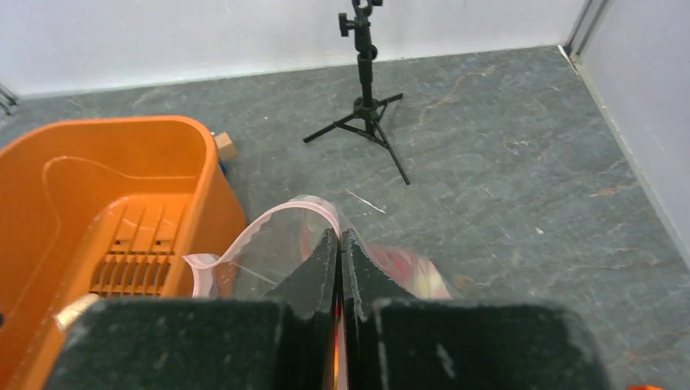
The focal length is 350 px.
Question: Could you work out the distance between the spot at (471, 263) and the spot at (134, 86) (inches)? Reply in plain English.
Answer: It's about 28.5 inches.

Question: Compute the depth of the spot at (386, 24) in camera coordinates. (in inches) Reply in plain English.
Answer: It's 25.1 inches away.

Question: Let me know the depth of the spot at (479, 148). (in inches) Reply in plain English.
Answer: Around 20.9 inches.

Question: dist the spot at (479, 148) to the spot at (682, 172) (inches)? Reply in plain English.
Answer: roughly 9.8 inches

